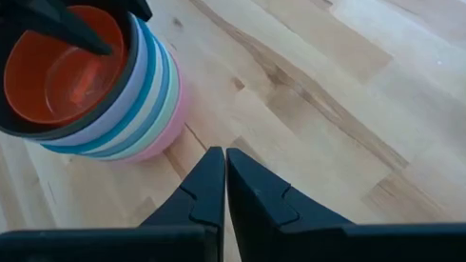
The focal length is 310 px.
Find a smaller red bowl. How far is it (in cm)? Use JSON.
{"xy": [68, 75], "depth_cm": 30.8}
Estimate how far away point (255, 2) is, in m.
0.417
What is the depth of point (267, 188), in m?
0.076
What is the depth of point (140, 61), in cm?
25.6
